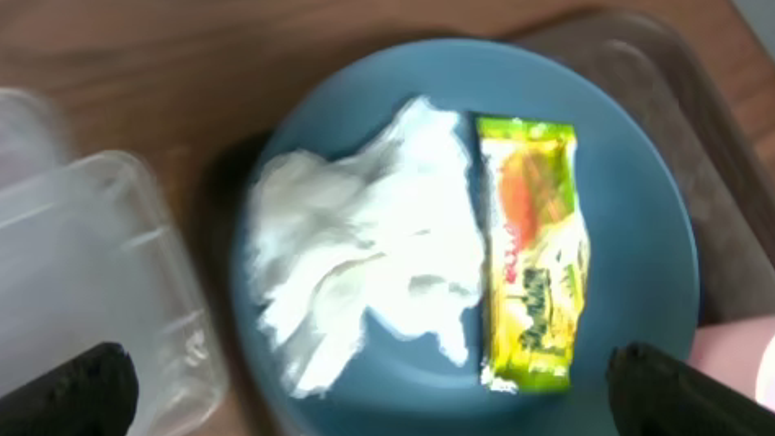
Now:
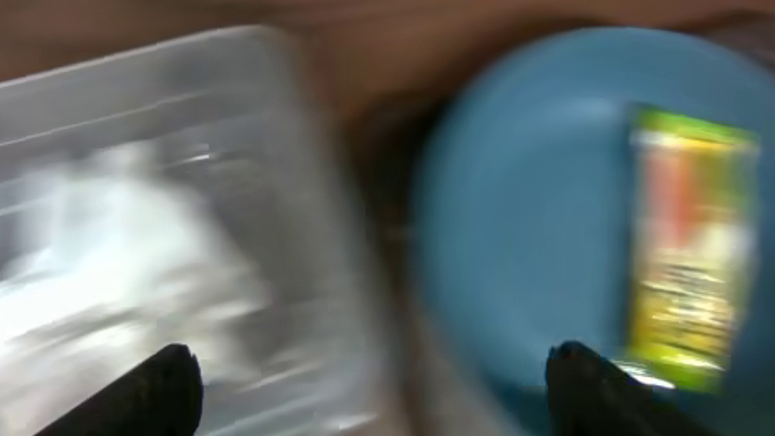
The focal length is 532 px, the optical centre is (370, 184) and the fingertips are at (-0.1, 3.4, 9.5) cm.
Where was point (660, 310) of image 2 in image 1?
[513, 317]
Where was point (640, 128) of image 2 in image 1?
[478, 138]
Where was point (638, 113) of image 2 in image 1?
[472, 121]
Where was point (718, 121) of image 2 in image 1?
[543, 119]
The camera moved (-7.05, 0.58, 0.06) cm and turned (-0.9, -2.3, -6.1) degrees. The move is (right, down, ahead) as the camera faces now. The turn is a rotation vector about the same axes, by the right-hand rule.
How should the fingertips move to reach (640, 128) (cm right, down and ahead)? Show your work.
In image 1: (478, 138)
Lens distortion: small
Without the rotation = (478, 138) rotated by (0.9, 2.3, 6.1) degrees = (505, 142)
Parallax in x = 505 - 640 = -135 px
Pixels from centre = 505 - 370 = 135 px
Depth = (focal length * move right - pixels from centre * move ahead) / parallax = (532 * (-7.05) - 135 * 0.06) / (-135) = (-3750.6 - 8.1) / (-135) = -3758.7 / (-135) = 27.8 cm
Right of the camera: about 14.2 cm
Down from the camera: about -3.0 cm
From the fingertips = (right, down, depth) - fingertips = (14.2, -3.0, 27.8) - (-0.1, 3.4, 9.5) = (14.3, -6.4, 18.3) cm
Would closing now pinch that exact spot? no
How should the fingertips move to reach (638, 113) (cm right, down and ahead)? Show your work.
In image 1: (472, 121)
Lens distortion: small
Without the rotation = (472, 121) rotated by (0.9, 2.3, 6.1) degrees = (501, 124)
Parallax in x = 501 - 638 = -137 px
Pixels from centre = 501 - 370 = 131 px
Depth = (focal length * move right - pixels from centre * move ahead) / parallax = (532 * (-7.05) - 131 * 0.06) / (-137) = (-3750.6 - 7.86) / (-137) = -3758.46 / (-137) = 27.4 cm
Right of the camera = (x - centre x) * depth / focal length = (638 - 370) * 27.4 / 532 = 13.8 cm
Down from the camera = (y - centre y) * depth / focal length = (113 - 184) * 27.4 / 532 = -3.7 cm
From the fingertips = (right, down, depth) - fingertips = (13.8, -3.7, 27.4) - (-0.1, 3.4, 9.5) = (13.9, -7.1, 17.9) cm
Would closing now pinch that exact spot? no
